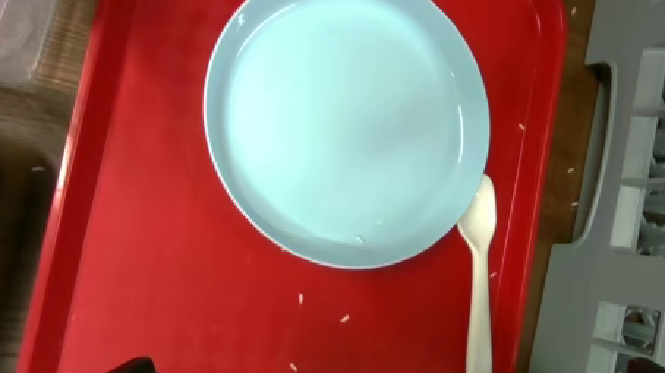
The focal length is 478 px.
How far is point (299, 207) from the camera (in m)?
0.296
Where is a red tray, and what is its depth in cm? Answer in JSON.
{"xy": [145, 315], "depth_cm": 26.4}
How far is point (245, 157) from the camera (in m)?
0.283
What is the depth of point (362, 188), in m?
0.312
